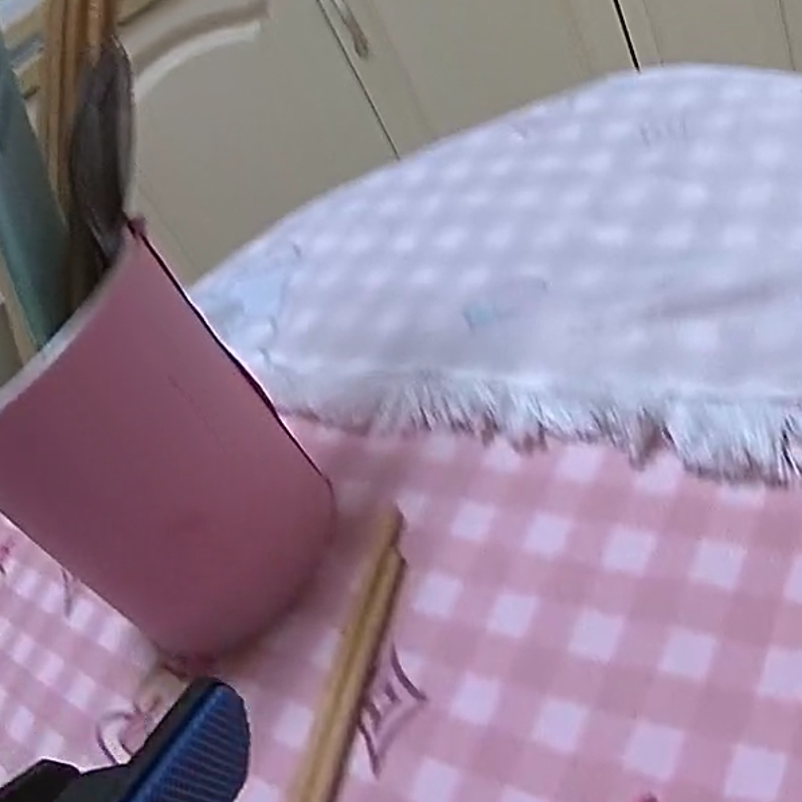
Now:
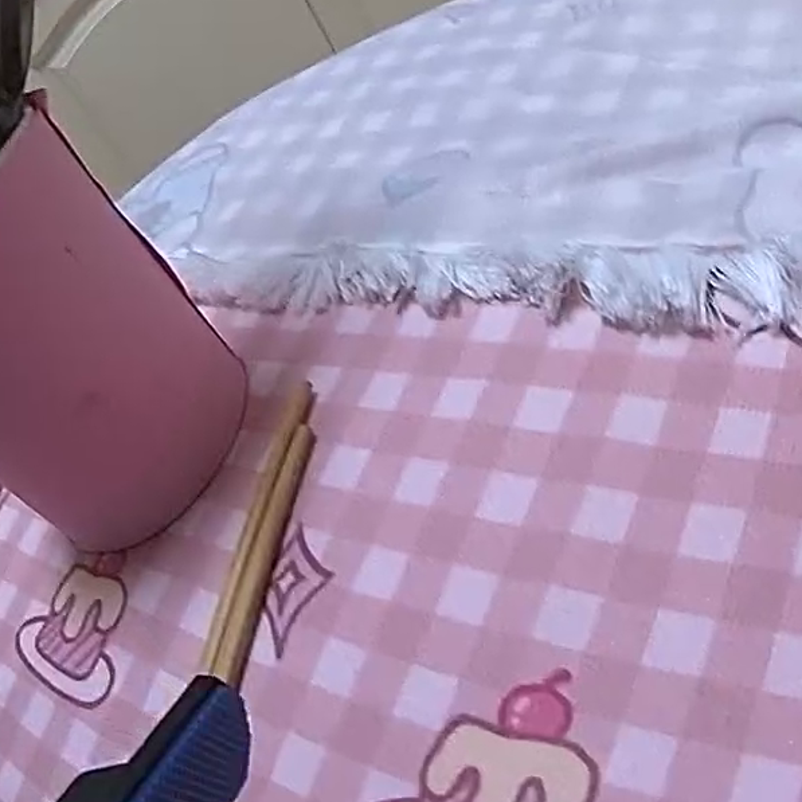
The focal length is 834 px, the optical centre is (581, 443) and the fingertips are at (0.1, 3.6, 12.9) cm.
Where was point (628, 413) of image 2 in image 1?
[709, 556]
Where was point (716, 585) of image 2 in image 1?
[789, 721]
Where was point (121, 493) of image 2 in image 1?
[208, 602]
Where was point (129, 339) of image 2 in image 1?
[226, 464]
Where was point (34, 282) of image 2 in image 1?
[139, 413]
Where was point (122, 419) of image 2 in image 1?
[218, 539]
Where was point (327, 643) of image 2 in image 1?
[423, 762]
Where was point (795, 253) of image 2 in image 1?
out of view
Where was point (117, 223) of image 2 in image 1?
[215, 351]
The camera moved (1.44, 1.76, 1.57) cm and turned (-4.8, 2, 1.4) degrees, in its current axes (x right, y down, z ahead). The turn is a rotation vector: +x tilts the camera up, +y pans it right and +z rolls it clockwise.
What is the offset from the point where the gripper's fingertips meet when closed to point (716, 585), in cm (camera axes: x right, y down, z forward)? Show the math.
In image 1: (789, 721)
Lens distortion: too large to triangulate
Estimated depth: about 16.2 cm
Right of the camera = (x - centre x) * depth / focal length = (716 - 581) * 16.2 / 834 = 2.6 cm
Down from the camera = (y - centre y) * depth / focal length = (585 - 443) * 16.2 / 834 = 2.8 cm
Offset = (right, down, depth) - fingertips = (2.6, 2.8, 16.2) - (0.1, 3.6, 12.9) = (2.5, -0.8, 3.3) cm
If I closed now, would that point be between the fingertips? no
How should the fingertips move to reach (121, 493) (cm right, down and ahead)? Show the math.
In image 1: (208, 602)
Lens distortion: too large to triangulate
Estimated depth: about 20.4 cm
Right of the camera: about -12.7 cm
Down from the camera: about 1.4 cm
Offset = (right, down, depth) - fingertips = (-12.7, 1.4, 20.4) - (0.1, 3.6, 12.9) = (-12.8, -2.2, 7.5) cm
If I closed now, would that point be between the fingertips? no
